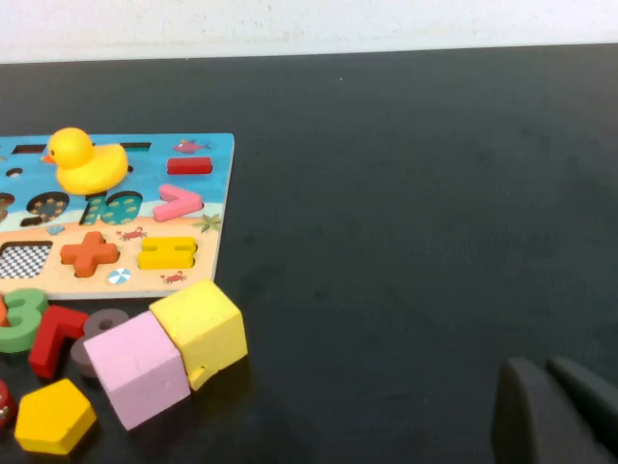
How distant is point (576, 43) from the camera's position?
0.574 meters

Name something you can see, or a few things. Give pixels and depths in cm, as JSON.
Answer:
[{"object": "yellow cube", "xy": [201, 328], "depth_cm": 28.3}]

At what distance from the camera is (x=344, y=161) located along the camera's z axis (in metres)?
0.437

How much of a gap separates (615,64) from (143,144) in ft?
1.414

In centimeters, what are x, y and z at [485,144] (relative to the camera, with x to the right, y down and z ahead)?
(14.1, -7.3, 45.0)

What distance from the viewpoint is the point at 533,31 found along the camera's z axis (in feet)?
1.852

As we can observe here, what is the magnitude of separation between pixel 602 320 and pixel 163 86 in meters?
0.398

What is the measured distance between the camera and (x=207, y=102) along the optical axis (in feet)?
1.657

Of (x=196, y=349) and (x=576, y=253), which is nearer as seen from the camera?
(x=196, y=349)

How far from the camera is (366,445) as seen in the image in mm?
271

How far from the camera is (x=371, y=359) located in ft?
1.004

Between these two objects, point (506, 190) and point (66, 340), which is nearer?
point (66, 340)

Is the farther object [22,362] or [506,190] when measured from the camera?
[506,190]

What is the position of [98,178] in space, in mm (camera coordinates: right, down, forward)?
(-136, -41, 394)

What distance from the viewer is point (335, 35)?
0.561m

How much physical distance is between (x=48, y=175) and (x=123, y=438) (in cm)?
22.7

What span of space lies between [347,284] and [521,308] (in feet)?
0.323

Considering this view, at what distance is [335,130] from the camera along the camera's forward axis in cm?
46.8
